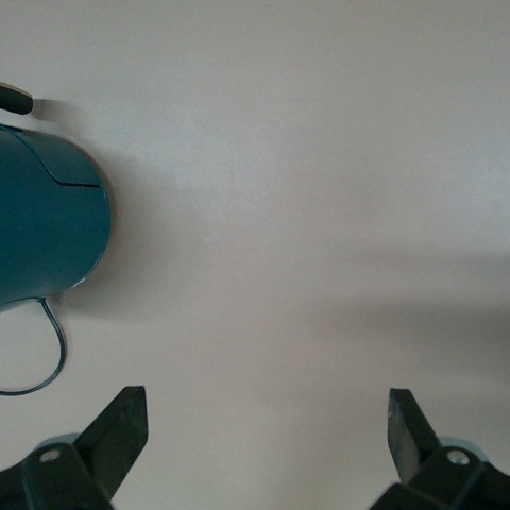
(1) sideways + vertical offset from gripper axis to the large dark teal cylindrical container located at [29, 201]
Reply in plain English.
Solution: The in-plane displacement between the gripper axis and the large dark teal cylindrical container amounts to 258 mm to the left and 99 mm up.
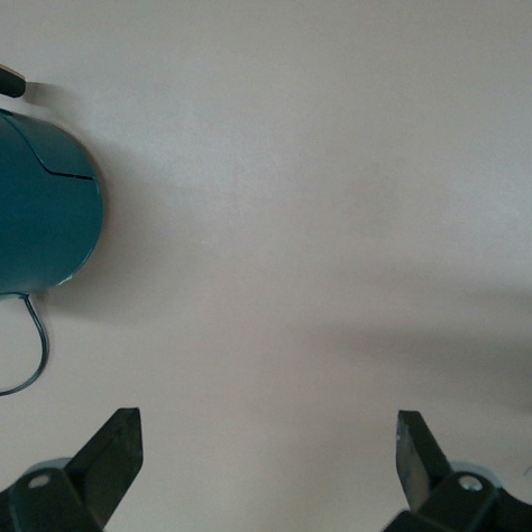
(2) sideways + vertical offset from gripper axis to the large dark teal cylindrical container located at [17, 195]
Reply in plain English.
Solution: The in-plane displacement between the gripper axis and the large dark teal cylindrical container amounts to 255 mm to the left and 115 mm up.
